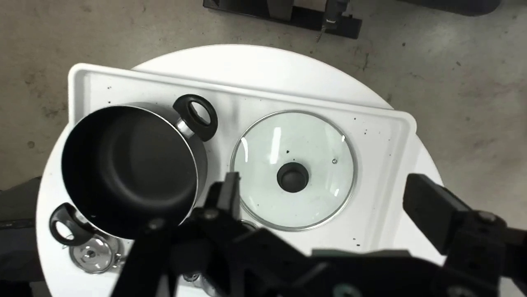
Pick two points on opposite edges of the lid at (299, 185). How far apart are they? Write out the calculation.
True span: about 24.5 cm
Edges: (277, 113), (312, 226)
Apparent span = sqrt((312 - 277)^2 + (226 - 113)^2) = 118 px
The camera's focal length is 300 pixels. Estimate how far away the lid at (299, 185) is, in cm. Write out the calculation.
Depth = focal length * true span / apparent span = 300 * 24.5 / 118 = 62.3 cm
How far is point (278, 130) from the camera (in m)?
0.586
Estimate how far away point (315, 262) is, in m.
0.086
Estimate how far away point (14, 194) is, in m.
1.202
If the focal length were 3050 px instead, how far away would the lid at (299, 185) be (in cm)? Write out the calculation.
Depth = focal length * true span / apparent span = 3050 * 24.5 / 118 = 633.3 cm
